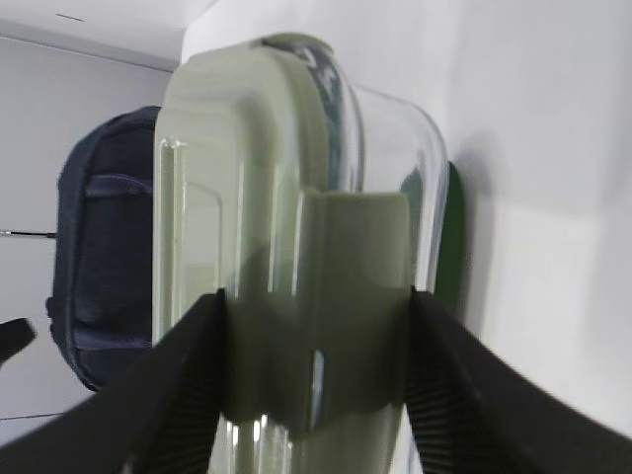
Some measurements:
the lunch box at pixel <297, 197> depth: 0.09m.
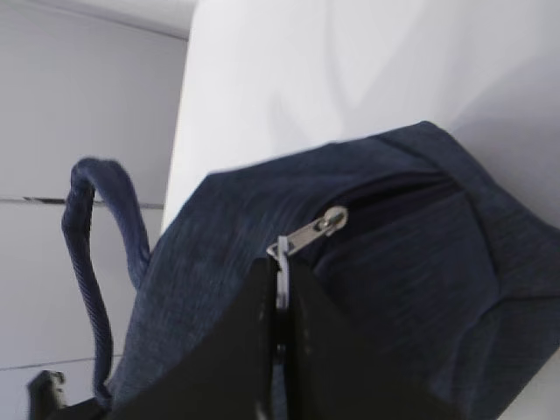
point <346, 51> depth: 0.40m.
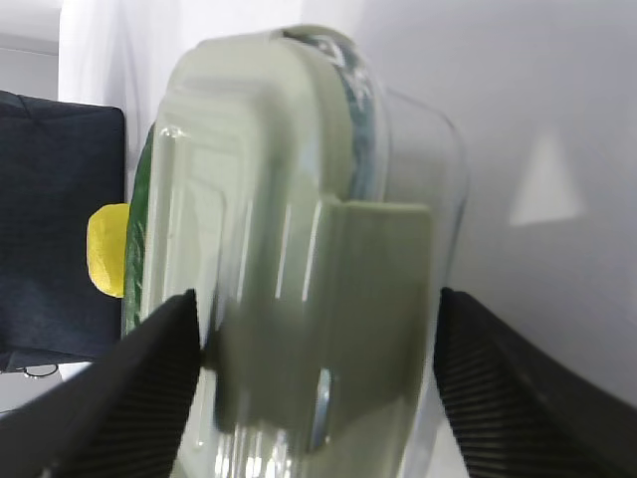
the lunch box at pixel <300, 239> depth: 0.09m.
